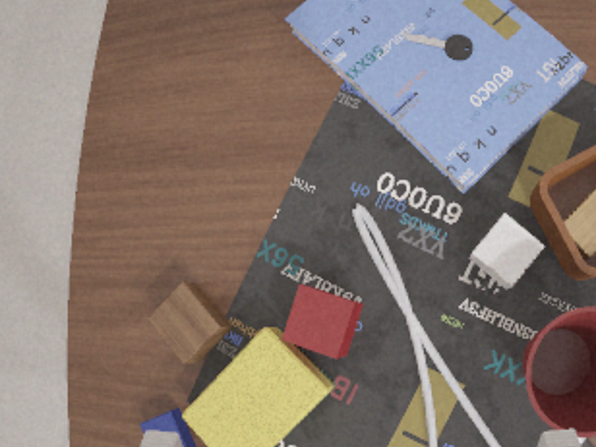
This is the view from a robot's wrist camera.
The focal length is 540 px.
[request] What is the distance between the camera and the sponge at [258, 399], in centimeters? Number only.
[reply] 38
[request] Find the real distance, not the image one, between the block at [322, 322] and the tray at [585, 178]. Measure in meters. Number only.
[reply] 0.23
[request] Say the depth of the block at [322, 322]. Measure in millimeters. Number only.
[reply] 371
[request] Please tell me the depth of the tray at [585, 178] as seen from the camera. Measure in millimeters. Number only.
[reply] 375
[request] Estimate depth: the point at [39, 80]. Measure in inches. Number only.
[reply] 53
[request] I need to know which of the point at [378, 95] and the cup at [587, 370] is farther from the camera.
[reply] point at [378, 95]
